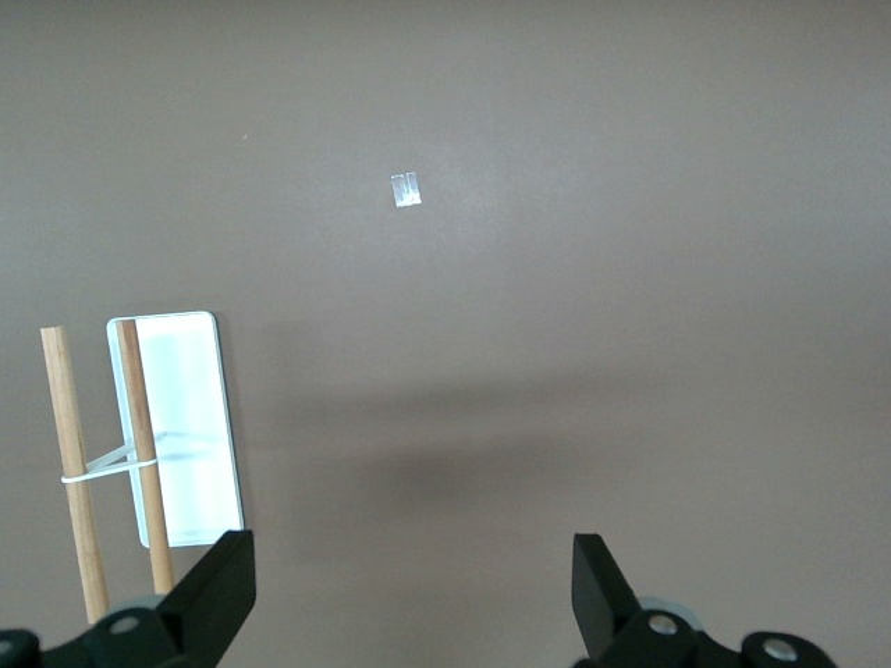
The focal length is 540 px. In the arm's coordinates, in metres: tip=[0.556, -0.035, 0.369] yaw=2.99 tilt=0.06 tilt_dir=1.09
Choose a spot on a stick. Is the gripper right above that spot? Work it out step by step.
Stick: pixel (53, 337)
Going straight down, the gripper lands at: (446, 348)
Error right in the image: about -0.295 m
Error up in the image: about 0.036 m
Image right, in the arm's axes = (cos(yaw), sin(yaw)) = (cos(2.99), sin(2.99)) = (-0.989, 0.151)
Image up, in the arm's axes = (-sin(yaw), cos(yaw)) = (-0.151, -0.989)
Move = error right * image right + error up * image up = -0.295 * (-0.989, 0.151) + 0.036 * (-0.151, -0.989) = (0.286, -0.080) m
New position = tip + move = (0.556, -0.035) + (0.286, -0.080) = (0.842, -0.115) m
Distance to move = sqrt(0.286^2 + (-0.080)^2) = 0.297 m
Lined up (within 0.02 m)? 0.297 >= 0.02, so no
